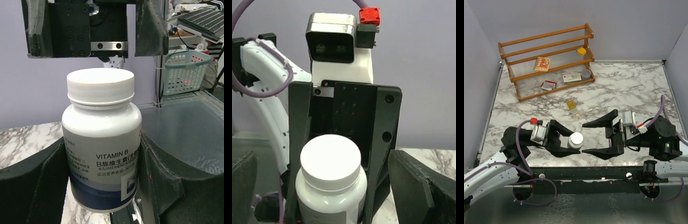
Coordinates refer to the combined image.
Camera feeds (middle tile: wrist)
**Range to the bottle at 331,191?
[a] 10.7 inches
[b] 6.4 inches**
[b] 6.4 inches

